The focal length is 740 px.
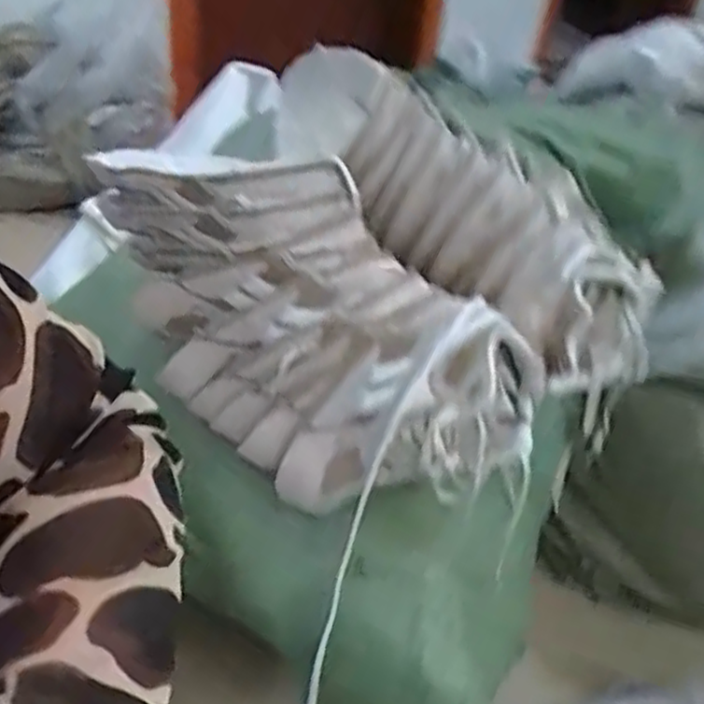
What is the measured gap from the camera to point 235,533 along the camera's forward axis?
2.077ft

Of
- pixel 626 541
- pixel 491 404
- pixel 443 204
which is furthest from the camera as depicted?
pixel 626 541

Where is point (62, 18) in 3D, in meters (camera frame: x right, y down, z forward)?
(-0.602, -0.693, 1.545)

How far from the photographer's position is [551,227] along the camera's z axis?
2.148ft

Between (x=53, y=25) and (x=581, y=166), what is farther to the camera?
(x=53, y=25)

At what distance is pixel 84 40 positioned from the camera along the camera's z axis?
1538 millimetres

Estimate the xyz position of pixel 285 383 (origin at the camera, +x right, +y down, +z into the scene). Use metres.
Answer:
(-0.055, 0.026, 0.610)

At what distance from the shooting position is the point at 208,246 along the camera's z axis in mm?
635

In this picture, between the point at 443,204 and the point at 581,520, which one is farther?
the point at 581,520

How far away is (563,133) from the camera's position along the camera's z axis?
929 millimetres

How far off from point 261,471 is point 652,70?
139.2 cm

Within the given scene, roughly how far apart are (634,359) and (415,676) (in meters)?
0.343

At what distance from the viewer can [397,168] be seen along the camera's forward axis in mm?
780

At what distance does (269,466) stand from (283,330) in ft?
0.387

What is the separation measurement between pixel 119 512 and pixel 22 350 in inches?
2.60

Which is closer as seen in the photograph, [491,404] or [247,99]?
[491,404]

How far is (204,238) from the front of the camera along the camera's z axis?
0.634 m

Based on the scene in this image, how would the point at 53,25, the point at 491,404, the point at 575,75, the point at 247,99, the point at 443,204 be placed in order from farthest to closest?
the point at 575,75 → the point at 53,25 → the point at 247,99 → the point at 443,204 → the point at 491,404

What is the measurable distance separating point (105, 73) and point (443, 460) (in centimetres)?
130.0

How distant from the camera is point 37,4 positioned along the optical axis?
61.43 inches

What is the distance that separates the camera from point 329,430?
0.597m

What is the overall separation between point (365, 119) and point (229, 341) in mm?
312

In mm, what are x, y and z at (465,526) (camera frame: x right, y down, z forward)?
(98, 151, 646)
